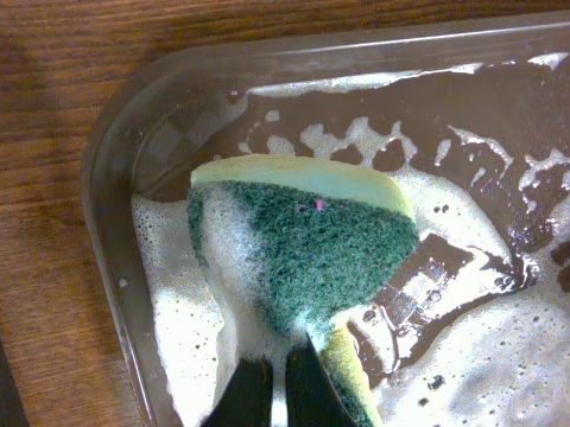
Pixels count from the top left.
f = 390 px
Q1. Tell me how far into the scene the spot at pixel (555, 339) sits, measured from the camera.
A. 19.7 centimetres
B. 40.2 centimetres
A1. A

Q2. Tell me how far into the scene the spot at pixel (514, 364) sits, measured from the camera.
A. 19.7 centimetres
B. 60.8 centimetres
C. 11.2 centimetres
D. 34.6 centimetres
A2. A

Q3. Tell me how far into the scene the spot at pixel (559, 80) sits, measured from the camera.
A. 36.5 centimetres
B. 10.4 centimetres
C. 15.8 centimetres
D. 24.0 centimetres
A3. C

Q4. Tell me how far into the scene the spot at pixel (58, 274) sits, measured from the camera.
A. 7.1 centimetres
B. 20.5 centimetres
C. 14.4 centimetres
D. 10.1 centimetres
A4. C

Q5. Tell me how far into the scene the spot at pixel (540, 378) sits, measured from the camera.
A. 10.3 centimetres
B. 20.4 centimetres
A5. B

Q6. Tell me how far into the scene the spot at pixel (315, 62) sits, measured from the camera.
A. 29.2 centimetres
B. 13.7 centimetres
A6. B

